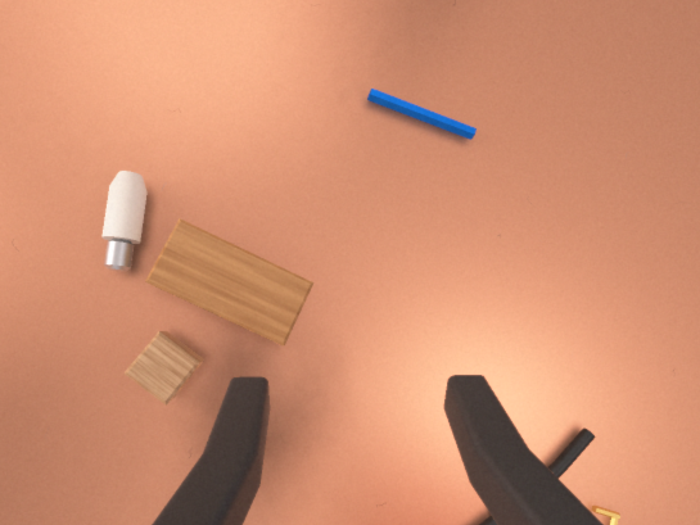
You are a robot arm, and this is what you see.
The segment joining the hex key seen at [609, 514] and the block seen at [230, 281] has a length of nine inches.
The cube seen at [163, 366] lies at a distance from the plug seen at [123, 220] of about three inches.
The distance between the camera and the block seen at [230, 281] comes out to eight inches.
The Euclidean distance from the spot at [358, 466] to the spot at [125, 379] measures five inches.
